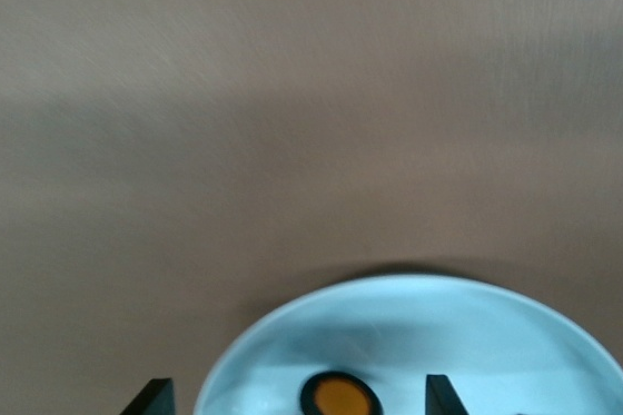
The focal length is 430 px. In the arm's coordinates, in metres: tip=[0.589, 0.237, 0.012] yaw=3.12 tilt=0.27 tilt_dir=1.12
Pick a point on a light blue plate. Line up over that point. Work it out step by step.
Light blue plate: at (513, 357)
Going straight down, the gripper lands at: (312, 351)
Offset right in the image ≈ 0.083 m
Offset up in the image ≈ 0.003 m
Image right, in the arm's axes = (cos(yaw), sin(yaw)) = (cos(3.12), sin(3.12)) = (-1.000, 0.022)
Image up, in the arm's axes = (-sin(yaw), cos(yaw)) = (-0.022, -1.000)
Move = offset right × image right + offset up × image up = 0.083 × (-1.000, 0.022) + 0.003 × (-0.022, -1.000) = (-0.083, -0.001) m
New position = tip + move = (0.589, 0.237) + (-0.083, -0.001) = (0.506, 0.236) m
Length of the move = √((-0.083)² + (-0.001)²) = 0.083 m
Lined up to begin with (within 0.02 m)? 0.083 ≥ 0.02, so no
